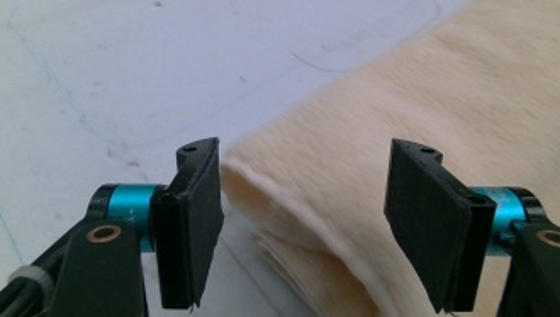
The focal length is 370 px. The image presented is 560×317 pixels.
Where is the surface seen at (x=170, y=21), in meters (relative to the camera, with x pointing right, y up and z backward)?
(-0.077, 0.097, -0.254)

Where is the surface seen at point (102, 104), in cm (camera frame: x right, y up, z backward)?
(-10.1, 3.1, -20.5)

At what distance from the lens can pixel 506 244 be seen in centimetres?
7.7

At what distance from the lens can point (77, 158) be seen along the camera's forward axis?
0.183 metres

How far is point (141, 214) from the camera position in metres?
0.076

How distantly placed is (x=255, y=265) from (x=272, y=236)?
0.018m

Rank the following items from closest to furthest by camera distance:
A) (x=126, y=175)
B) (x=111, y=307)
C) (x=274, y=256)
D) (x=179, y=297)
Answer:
1. (x=111, y=307)
2. (x=179, y=297)
3. (x=274, y=256)
4. (x=126, y=175)

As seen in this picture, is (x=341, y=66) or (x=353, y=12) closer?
(x=341, y=66)

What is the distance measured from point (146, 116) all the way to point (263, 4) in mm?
134

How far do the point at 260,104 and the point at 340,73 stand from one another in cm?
6.0

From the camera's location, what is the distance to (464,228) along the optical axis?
0.072 meters

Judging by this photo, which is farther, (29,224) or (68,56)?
(68,56)

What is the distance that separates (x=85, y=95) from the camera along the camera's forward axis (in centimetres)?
20.7

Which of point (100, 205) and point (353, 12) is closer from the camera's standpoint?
point (100, 205)

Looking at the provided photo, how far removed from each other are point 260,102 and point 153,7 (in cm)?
12.0

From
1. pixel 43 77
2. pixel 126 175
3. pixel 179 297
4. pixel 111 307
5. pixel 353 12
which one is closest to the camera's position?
pixel 111 307

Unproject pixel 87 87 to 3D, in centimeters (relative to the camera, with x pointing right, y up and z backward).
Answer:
(-11.3, 4.2, -21.1)

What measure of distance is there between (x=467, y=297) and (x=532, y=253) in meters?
0.018

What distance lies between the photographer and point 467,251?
0.073 m

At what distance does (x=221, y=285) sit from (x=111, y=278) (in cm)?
10.5

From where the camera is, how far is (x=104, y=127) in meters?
0.195

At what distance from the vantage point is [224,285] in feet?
0.507

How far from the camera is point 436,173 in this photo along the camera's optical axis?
84mm
